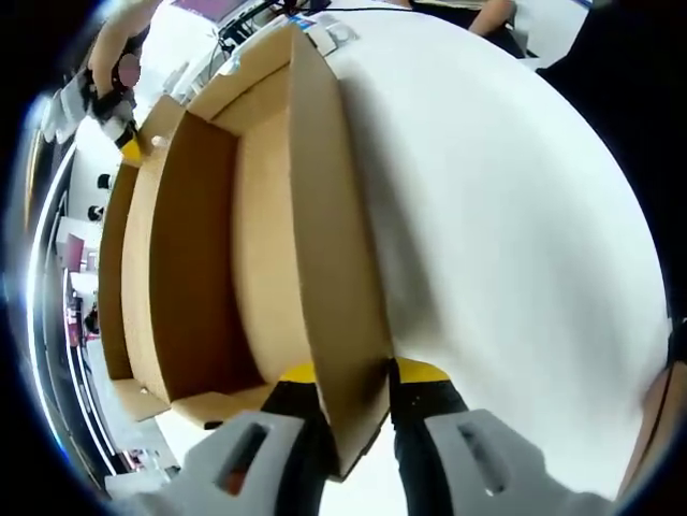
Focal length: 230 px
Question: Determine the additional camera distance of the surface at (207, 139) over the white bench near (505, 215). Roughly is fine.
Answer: approx. 7 cm

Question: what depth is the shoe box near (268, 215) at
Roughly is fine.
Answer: approx. 19 cm

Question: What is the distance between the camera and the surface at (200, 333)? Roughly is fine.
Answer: approx. 16 cm

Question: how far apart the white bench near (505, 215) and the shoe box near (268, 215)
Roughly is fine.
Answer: approx. 18 cm

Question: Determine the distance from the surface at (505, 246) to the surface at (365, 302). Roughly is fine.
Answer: approx. 9 cm

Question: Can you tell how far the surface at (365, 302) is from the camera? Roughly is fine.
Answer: approx. 11 cm

